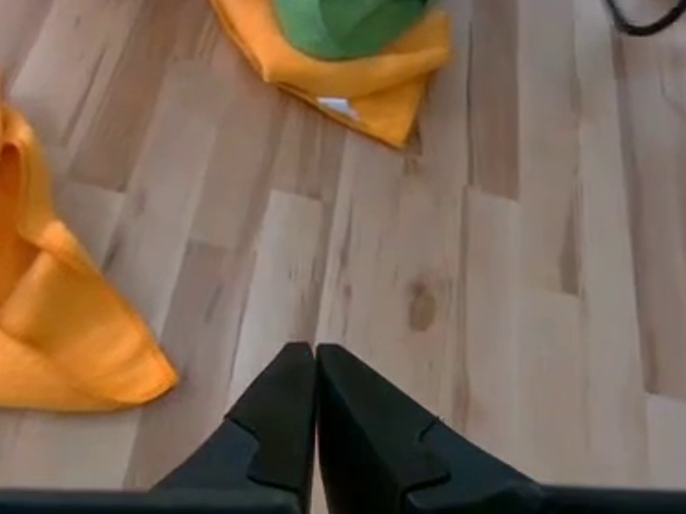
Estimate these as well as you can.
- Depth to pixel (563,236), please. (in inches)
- Estimated at 17.7in.
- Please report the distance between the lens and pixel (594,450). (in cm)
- About 38.5cm from the camera.
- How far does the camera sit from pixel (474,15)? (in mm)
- The camera is 524mm from pixel (474,15).
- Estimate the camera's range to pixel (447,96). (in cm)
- 47.4cm, roughly.
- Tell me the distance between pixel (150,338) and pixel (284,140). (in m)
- Approximately 0.168m.
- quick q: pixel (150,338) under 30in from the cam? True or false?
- true
